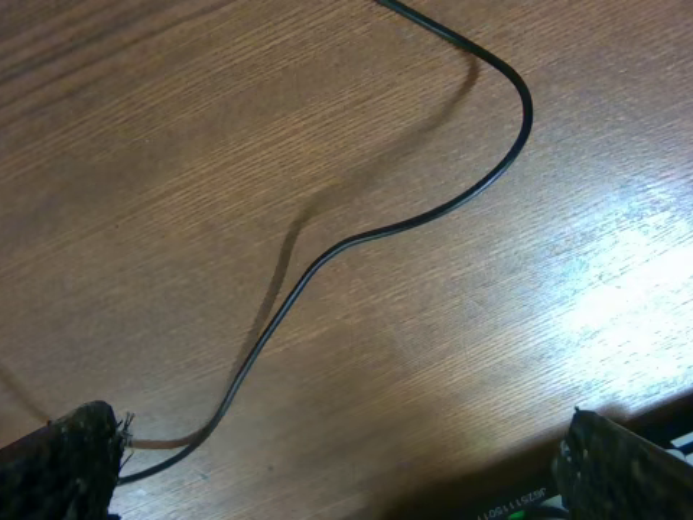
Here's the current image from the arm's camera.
> Checking: how far is pixel (607,143) from my camera right now?
about 257 mm
> How long would a straight line from pixel (364,194) to pixel (611,392) be?
about 196 mm
> Would you say pixel (436,136) sits under 400 mm away from the camera?
yes
